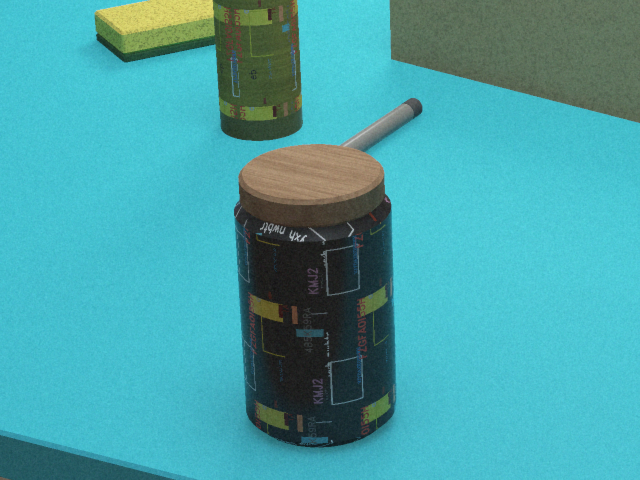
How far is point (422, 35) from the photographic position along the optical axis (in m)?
1.560

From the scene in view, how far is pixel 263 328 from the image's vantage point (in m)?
1.063

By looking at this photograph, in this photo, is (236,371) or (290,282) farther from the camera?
(236,371)

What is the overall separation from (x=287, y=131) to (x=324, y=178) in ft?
1.359

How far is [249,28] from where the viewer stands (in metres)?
1.421

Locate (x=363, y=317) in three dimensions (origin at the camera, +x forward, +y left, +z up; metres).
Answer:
(1.057, -0.022, -0.038)

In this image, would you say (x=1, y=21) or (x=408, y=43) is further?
(x=1, y=21)

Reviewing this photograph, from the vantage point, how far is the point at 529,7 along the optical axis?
1486 millimetres

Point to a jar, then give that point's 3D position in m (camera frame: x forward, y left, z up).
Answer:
(316, 294), at (1.043, 0.002, -0.027)

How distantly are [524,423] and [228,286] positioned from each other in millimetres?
233

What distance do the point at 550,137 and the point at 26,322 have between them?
40.7cm

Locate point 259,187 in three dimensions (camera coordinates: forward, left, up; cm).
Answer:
(104.2, 3.0, 2.6)

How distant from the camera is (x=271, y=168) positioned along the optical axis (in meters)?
1.063

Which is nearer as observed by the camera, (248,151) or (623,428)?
(623,428)

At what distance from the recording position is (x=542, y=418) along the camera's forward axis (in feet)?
3.626

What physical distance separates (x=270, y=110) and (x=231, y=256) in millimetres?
183

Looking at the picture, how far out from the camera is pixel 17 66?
1.605m

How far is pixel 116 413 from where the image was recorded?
112.7cm
